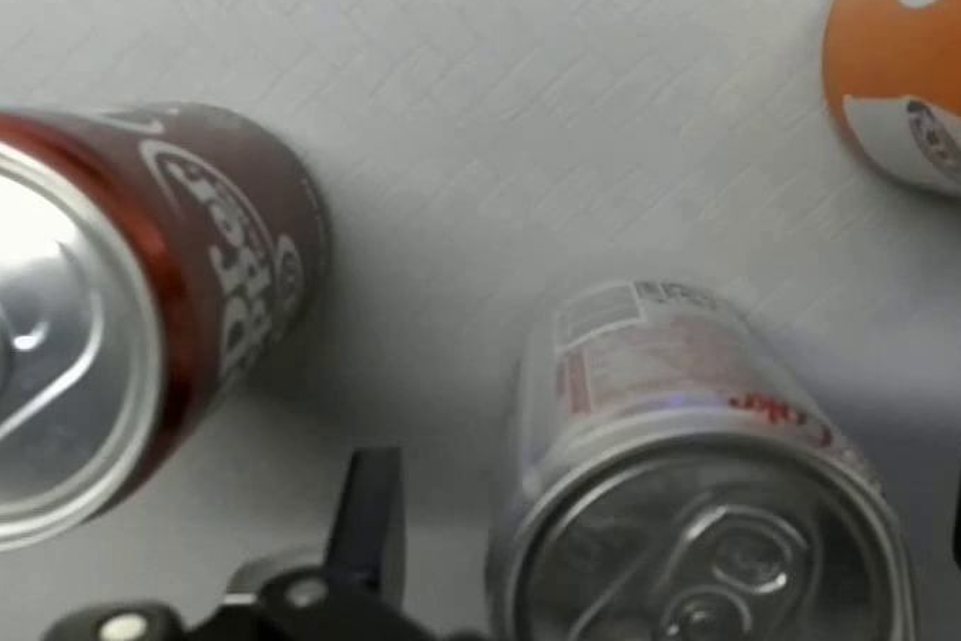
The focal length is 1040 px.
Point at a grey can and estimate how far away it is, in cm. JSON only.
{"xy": [695, 576], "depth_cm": 13.4}
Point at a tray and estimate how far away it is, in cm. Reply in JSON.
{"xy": [517, 34], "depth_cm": 21.6}
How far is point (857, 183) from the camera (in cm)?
22.1
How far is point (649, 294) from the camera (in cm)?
20.3
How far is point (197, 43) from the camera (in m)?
0.219
